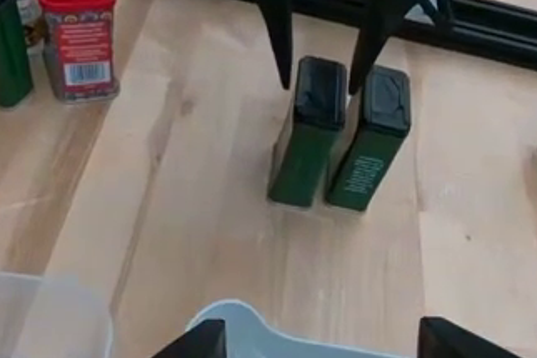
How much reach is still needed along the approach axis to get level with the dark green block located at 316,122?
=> 8.6 inches
